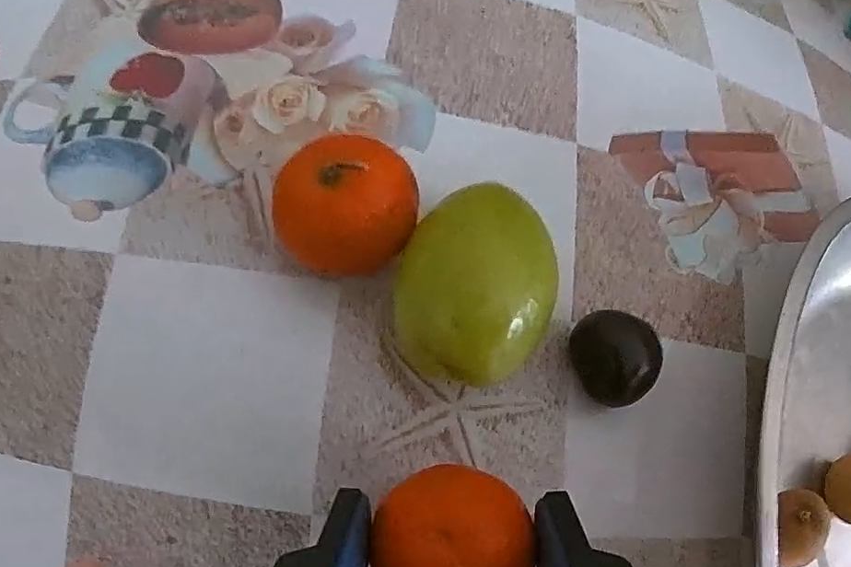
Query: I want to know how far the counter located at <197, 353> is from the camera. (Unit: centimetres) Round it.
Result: about 14 centimetres
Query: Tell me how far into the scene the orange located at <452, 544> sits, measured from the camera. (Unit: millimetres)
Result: about 107 millimetres
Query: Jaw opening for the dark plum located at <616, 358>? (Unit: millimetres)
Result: about 25 millimetres
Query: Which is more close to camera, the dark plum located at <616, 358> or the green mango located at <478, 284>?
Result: the green mango
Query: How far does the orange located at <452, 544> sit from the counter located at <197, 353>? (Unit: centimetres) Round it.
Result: about 8 centimetres
